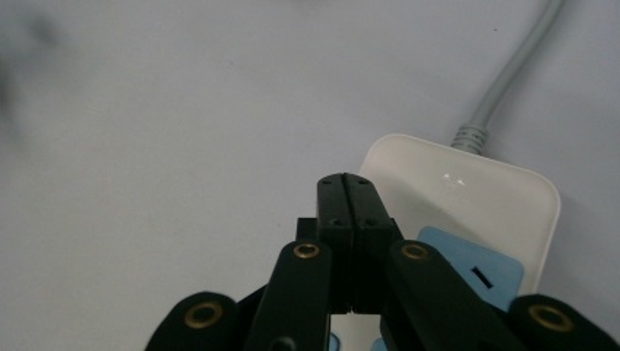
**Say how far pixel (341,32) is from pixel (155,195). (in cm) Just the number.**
15.2

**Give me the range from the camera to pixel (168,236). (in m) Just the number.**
0.181

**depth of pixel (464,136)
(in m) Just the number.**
0.133

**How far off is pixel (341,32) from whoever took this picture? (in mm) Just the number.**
195

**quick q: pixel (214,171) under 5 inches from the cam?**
No

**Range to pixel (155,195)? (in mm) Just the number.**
194

